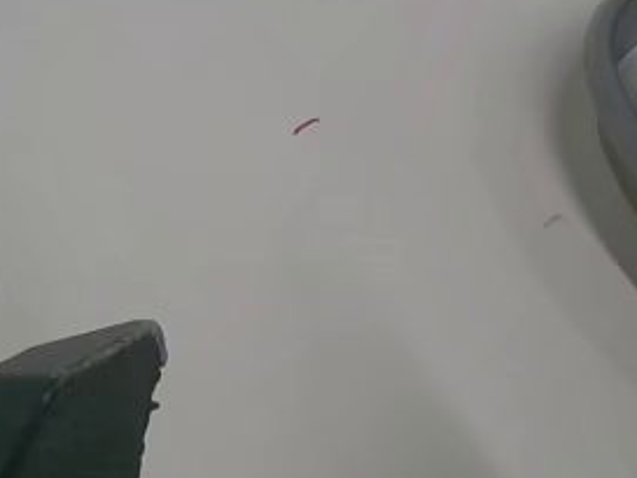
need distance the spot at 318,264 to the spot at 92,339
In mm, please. 102 millimeters
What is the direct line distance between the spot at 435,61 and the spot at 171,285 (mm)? 94 millimeters
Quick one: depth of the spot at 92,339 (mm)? 93 millimeters
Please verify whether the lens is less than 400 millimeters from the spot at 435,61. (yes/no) yes
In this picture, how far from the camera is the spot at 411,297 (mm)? 185 millimeters
